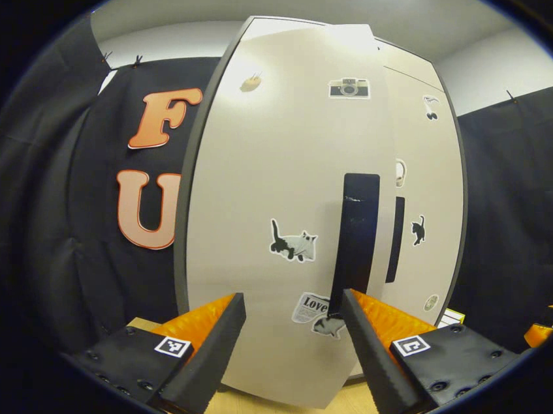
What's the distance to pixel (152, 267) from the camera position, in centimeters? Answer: 69.8cm
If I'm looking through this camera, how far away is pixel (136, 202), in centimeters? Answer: 66.6cm
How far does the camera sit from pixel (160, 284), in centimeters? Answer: 70.8cm
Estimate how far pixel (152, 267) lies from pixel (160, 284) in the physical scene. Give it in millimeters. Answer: 88mm
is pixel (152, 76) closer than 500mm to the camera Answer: nope
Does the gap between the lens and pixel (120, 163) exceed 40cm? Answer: yep
